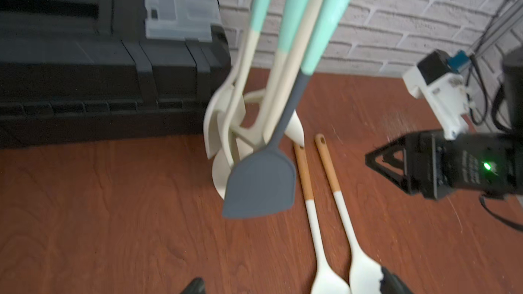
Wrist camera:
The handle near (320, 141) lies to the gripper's right.
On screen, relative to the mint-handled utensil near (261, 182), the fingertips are lower.
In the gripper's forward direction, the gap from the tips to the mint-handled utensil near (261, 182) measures 190 mm.
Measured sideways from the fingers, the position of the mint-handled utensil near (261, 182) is 43 mm left.
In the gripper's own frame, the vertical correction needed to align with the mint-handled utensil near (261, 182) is 91 mm down.
